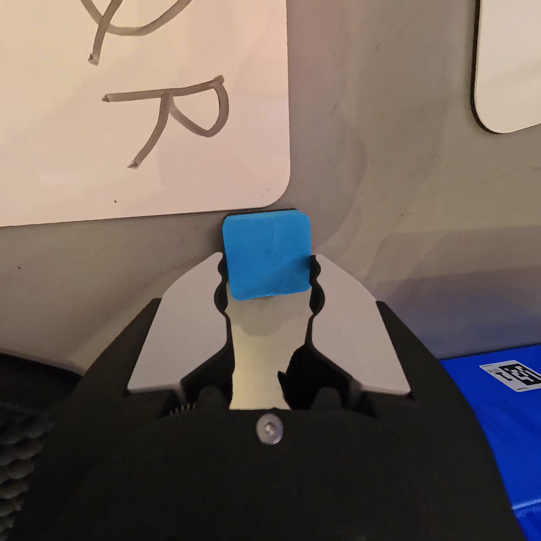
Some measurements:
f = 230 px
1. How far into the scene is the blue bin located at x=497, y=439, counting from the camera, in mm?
142 mm.
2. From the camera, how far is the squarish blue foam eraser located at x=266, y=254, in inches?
5.2 in.
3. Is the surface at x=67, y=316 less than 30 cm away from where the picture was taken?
Yes.
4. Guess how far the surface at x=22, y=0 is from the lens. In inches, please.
3.7 in.
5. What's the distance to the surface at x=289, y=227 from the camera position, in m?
0.129 m.
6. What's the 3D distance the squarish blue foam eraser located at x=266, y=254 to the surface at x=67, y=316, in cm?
13.4 cm.
